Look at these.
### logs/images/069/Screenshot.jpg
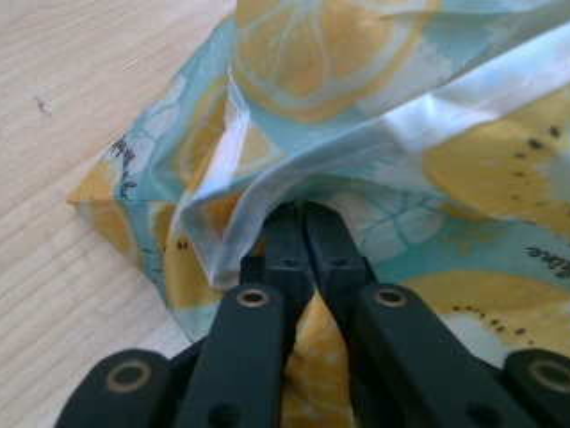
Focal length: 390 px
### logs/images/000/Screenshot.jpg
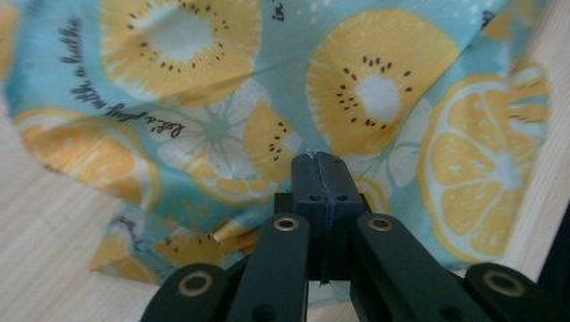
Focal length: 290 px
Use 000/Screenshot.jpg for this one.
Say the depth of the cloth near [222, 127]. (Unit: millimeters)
About 149 mm.
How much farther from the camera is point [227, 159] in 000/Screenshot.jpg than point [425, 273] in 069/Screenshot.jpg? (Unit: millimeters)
50 mm.
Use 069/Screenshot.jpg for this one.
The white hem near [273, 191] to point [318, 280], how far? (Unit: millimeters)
About 22 mm.
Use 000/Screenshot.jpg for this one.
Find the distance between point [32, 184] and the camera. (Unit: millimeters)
About 182 mm.
